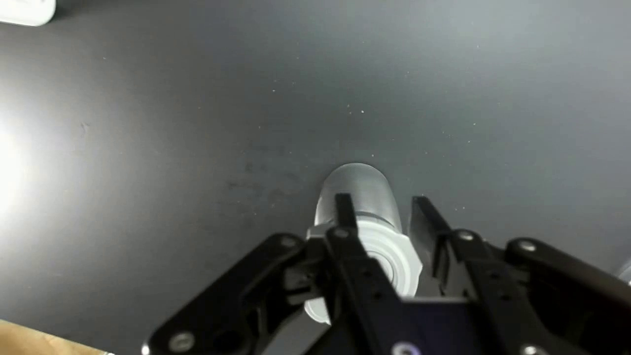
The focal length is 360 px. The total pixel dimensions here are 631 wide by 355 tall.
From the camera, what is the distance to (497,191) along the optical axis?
48.7 cm

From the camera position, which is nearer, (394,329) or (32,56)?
(394,329)

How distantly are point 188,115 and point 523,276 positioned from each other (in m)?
0.474

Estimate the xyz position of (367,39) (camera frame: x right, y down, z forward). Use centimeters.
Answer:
(6.4, -17.8, 46.0)

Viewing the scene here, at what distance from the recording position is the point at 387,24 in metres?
0.455

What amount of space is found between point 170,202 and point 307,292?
1.529ft

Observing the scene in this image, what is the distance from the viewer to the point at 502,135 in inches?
18.52

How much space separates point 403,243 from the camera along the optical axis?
0.271 metres

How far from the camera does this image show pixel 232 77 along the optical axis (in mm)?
486

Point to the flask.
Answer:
[363, 185]

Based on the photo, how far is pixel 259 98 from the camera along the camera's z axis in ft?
1.605

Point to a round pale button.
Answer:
(385,267)

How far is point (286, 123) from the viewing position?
0.493 meters

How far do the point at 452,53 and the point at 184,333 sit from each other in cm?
46.5

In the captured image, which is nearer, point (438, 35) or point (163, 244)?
point (438, 35)

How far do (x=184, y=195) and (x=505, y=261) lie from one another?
48.2cm

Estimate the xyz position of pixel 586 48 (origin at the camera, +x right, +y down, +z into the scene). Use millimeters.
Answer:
(327, -160, 440)

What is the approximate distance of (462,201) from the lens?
494mm

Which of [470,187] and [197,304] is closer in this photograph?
[197,304]
